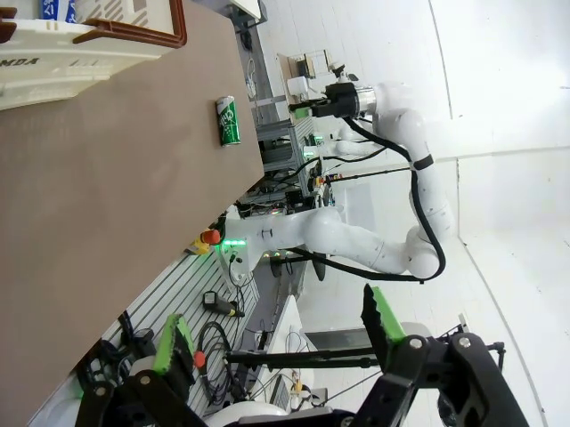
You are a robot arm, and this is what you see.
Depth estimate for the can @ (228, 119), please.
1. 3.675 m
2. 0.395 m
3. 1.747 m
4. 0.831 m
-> 4.
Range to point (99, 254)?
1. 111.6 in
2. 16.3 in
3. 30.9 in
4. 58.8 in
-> 2.
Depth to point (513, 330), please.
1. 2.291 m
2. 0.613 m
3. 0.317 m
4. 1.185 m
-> 1.
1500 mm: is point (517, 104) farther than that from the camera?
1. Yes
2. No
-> 1.
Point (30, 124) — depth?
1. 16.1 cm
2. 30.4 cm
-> 2.
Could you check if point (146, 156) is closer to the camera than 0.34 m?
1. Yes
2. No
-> 2.
